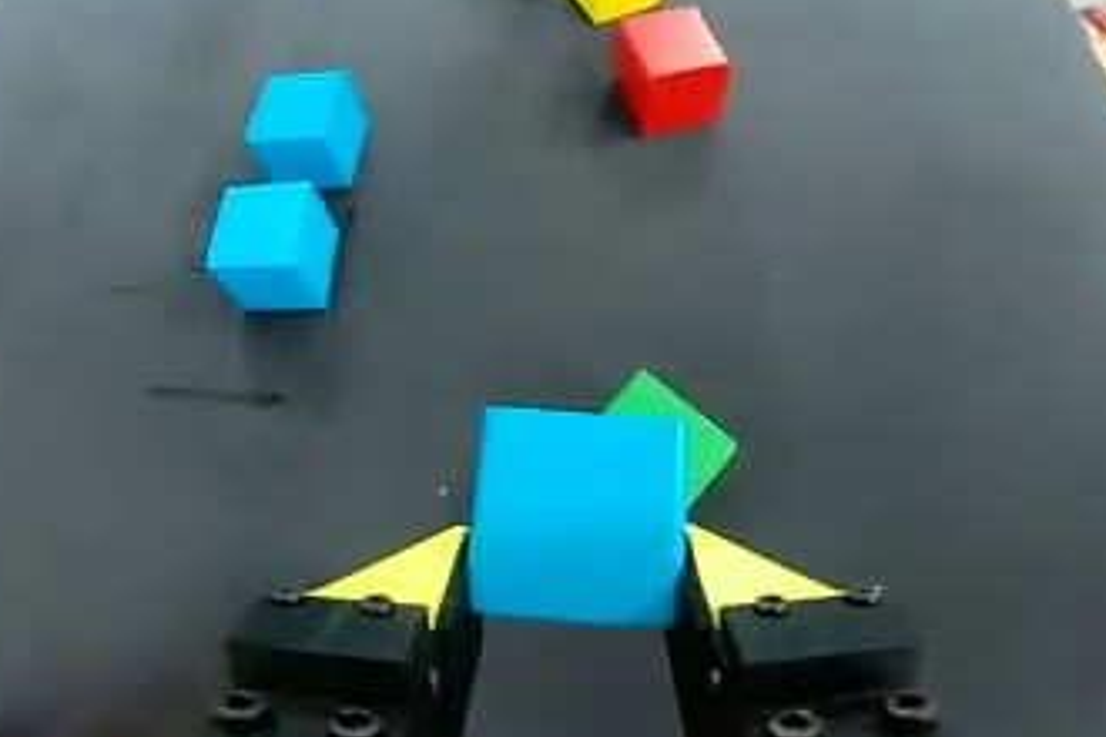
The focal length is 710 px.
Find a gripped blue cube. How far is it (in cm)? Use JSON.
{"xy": [581, 490], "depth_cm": 9.7}
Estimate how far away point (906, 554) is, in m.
0.173
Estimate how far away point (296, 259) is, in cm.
19.5
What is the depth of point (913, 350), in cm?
20.3
